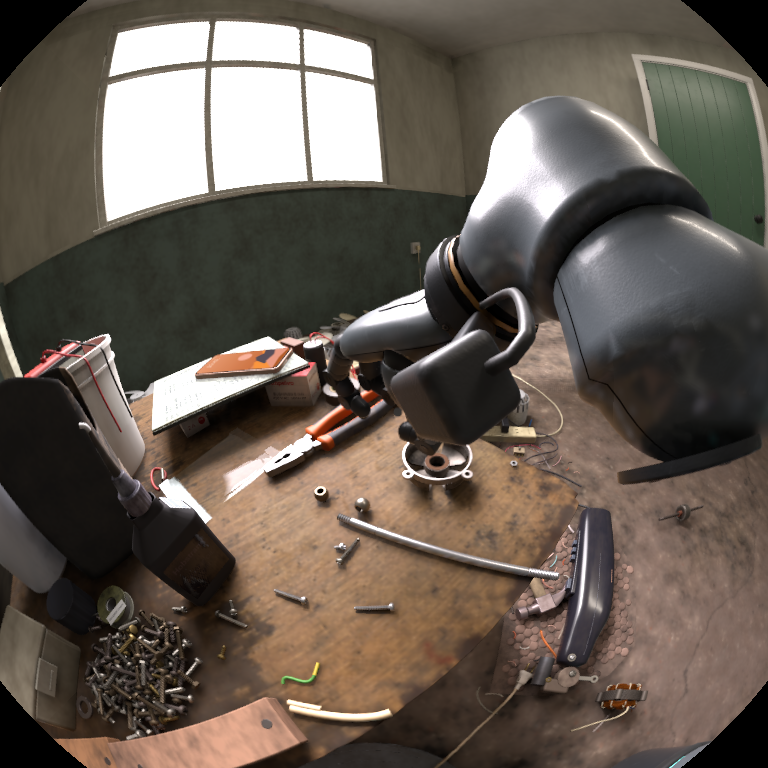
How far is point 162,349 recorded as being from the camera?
3.858 feet

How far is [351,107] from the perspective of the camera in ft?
4.401

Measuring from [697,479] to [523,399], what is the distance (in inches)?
26.70

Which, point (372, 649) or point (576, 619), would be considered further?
point (576, 619)

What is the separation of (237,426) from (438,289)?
0.385 metres

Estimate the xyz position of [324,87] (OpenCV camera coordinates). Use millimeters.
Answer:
(-383, -1911, 1161)

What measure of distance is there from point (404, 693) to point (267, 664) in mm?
101

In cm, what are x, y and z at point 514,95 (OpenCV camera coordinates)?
(107.0, -236.5, 137.9)

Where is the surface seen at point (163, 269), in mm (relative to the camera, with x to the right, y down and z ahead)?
(-1059, -550, 1050)

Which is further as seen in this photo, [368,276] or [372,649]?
[368,276]

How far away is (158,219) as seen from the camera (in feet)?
3.063

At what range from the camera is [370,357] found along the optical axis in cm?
18.4

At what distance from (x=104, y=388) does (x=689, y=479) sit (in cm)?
133.6

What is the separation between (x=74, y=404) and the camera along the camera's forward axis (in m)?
0.148

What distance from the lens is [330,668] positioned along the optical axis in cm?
13.4

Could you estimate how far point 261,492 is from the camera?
289 mm

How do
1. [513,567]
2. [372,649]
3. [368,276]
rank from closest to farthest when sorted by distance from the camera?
[372,649]
[513,567]
[368,276]

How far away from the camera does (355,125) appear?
56.19 inches

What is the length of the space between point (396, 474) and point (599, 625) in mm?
455

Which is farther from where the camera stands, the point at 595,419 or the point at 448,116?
the point at 448,116

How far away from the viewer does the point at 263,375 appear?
0.402 meters

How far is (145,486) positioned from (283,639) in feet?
0.936

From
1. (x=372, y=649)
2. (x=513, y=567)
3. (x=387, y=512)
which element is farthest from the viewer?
(x=387, y=512)
